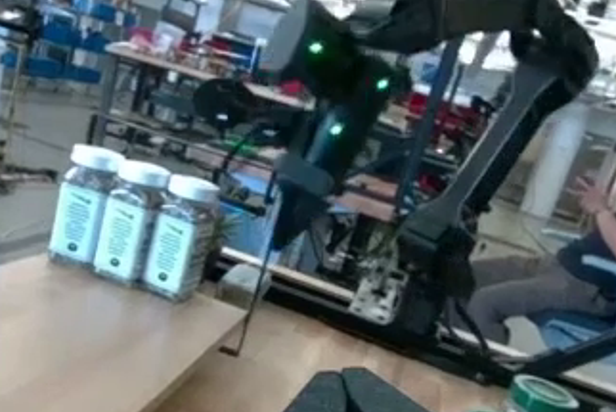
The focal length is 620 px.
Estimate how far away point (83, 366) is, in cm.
40.9
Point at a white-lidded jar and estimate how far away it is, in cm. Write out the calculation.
Location: (134, 198)
Endpoints: (112, 278), (145, 164)
Size in pixels = sqrt((145 - 112)^2 + (278 - 164)^2) = 119 px
Actual size ≈ 10.7 cm
Distance = focal length * actual size / size in pixels = 620 * 10.7 / 119 = 55.7 cm
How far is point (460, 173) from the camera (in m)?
0.71
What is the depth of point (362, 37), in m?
0.56
